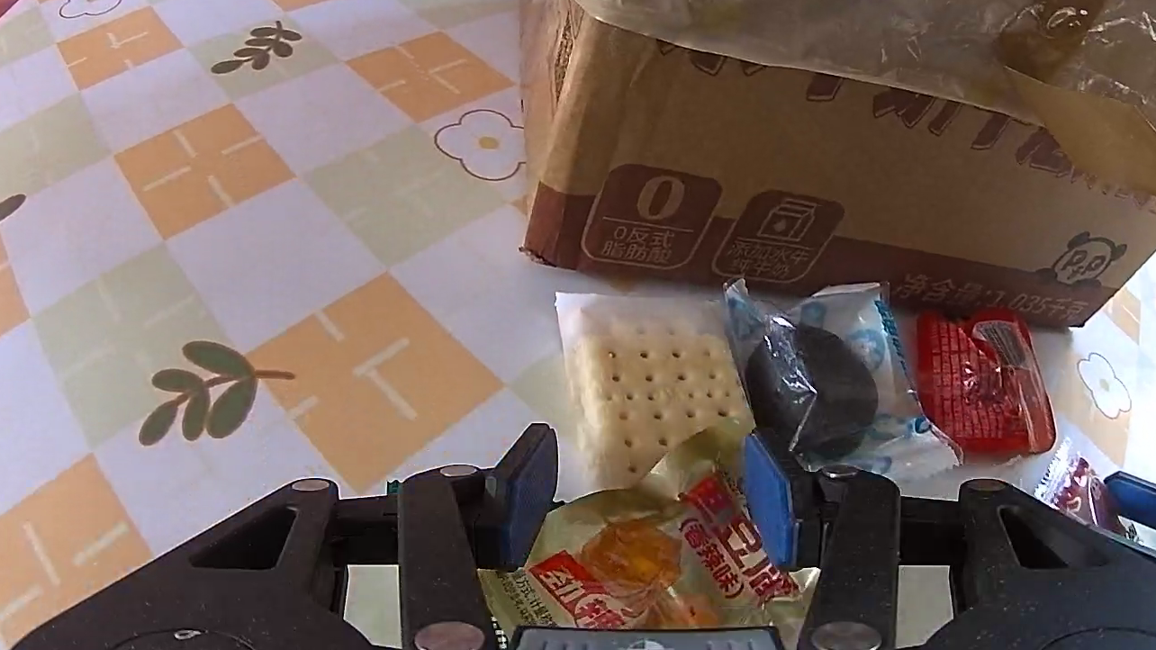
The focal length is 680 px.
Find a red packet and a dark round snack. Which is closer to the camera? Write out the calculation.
Red packet: pixel (977, 370), depth: about 24.0 cm
Dark round snack: pixel (807, 386), depth: about 19.8 cm
Compare the depths: 19.8 < 24.0
Answer: dark round snack
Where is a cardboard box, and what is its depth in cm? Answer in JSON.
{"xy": [672, 162], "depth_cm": 19.0}
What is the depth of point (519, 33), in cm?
31.5
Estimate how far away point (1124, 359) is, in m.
0.31
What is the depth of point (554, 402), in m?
0.20
